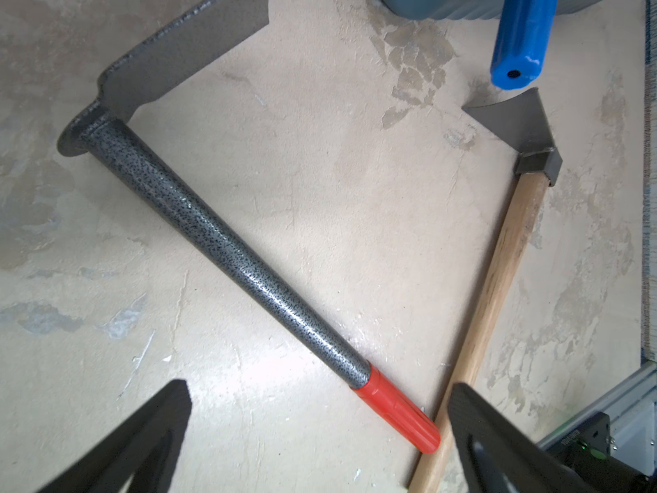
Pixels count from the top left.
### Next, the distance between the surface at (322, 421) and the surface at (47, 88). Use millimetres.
About 269 mm apart.

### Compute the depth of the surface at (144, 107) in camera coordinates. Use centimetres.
Its depth is about 16.0 cm.

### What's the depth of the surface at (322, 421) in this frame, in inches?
Roughly 8.9 in.

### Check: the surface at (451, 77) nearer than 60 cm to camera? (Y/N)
Y

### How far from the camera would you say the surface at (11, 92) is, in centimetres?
Its depth is about 13.6 cm.

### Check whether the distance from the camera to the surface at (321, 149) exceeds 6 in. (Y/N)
Y

